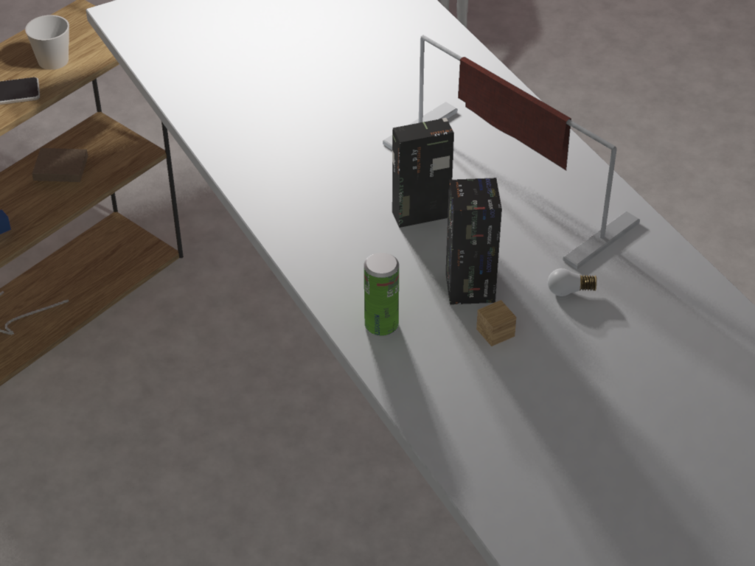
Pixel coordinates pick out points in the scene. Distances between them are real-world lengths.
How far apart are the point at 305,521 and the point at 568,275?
103.2 cm

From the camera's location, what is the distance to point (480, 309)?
233.6cm

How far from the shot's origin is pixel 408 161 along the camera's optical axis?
243.9 centimetres

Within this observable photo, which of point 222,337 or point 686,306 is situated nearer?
point 686,306

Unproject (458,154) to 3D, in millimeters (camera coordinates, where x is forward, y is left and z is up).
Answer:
(2671, -141, 225)

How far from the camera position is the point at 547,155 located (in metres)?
2.51

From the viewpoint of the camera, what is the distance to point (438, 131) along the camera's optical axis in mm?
2426

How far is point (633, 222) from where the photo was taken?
2.52 metres

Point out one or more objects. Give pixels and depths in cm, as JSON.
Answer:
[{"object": "bulb", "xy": [570, 282], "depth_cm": 238.9}, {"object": "can", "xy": [381, 294], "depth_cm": 228.7}]

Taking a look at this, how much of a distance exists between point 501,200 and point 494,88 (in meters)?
0.20

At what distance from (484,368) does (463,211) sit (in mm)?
240

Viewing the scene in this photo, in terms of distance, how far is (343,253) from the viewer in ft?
8.17

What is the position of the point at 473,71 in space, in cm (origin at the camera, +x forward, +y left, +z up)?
(251.8, -15.9, 35.0)

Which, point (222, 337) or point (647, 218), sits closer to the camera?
point (647, 218)

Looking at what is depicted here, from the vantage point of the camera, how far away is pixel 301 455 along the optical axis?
3.30 meters

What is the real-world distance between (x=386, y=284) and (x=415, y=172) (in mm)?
263

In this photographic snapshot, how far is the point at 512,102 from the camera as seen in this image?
97.72 inches
